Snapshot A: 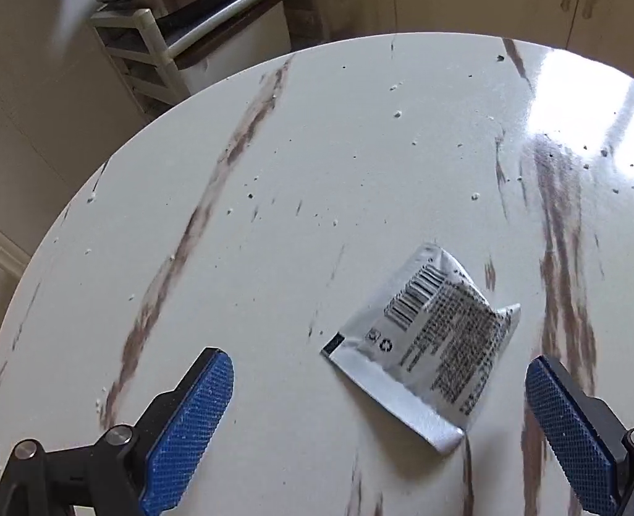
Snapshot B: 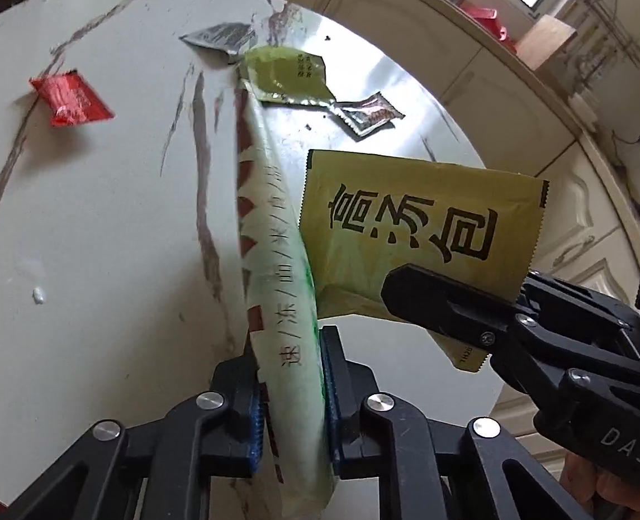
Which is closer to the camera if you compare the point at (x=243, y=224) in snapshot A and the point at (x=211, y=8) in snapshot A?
the point at (x=243, y=224) in snapshot A

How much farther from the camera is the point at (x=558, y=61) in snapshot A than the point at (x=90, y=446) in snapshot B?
12.0cm

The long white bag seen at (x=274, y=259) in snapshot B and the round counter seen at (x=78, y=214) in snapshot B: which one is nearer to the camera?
the long white bag

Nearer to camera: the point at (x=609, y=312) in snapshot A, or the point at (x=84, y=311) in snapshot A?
the point at (x=609, y=312) in snapshot A

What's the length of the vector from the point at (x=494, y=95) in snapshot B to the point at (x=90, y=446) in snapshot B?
113.7cm

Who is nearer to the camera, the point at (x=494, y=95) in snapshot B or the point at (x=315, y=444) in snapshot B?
the point at (x=315, y=444) in snapshot B

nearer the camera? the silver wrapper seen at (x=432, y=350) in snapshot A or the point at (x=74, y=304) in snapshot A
the silver wrapper seen at (x=432, y=350) in snapshot A

